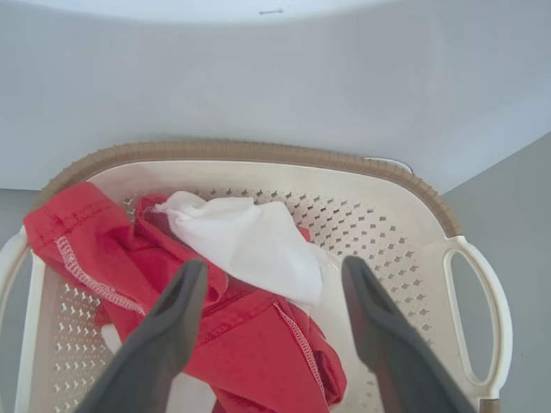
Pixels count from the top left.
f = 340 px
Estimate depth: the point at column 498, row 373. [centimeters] 21 centimeters
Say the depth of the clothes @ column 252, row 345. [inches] 10 inches
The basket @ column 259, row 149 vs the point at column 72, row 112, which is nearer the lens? the point at column 72, row 112
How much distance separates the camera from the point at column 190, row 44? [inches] 7 inches
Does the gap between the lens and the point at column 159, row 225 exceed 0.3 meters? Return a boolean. false
